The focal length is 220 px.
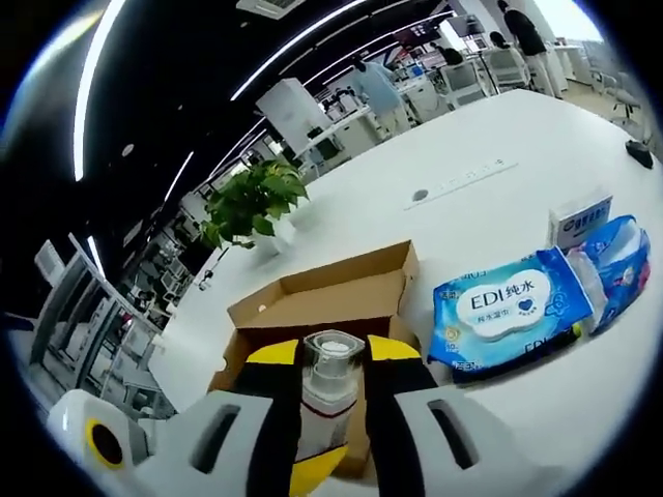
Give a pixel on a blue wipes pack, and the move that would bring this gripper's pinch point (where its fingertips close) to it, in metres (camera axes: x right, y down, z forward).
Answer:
[507,305], offset (0.159, 0.005, 0.030)

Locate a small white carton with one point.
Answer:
[581, 214]

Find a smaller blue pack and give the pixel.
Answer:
[617, 259]

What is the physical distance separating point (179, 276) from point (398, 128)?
537.6 centimetres

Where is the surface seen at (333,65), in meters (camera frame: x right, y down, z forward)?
(0.005, -5.003, 4.587)

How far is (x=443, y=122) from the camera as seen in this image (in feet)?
2.245

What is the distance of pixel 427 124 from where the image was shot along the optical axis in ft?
2.513

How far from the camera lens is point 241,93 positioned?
356.0cm

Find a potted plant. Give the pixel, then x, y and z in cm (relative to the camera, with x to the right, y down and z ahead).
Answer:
(249, 202), at (-23.5, -11.9, 57.4)

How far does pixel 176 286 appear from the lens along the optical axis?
13.603 feet

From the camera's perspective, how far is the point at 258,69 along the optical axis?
2.829m

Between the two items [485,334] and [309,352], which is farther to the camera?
[485,334]

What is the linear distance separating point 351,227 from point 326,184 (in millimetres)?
460

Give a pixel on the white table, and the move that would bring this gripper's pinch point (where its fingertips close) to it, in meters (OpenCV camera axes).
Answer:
(466, 186), offset (0.262, -0.173, 0.247)

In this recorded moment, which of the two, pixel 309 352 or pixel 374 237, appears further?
pixel 374 237

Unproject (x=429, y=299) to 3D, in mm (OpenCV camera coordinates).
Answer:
(132, 75, 271)

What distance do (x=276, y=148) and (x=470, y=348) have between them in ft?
20.405

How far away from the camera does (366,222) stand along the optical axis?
0.516m

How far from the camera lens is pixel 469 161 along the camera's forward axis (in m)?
0.422

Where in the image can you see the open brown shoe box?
(332,295)

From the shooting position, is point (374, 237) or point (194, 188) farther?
point (194, 188)

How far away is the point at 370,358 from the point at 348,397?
0.034 meters

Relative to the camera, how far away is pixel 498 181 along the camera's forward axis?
1.056 ft
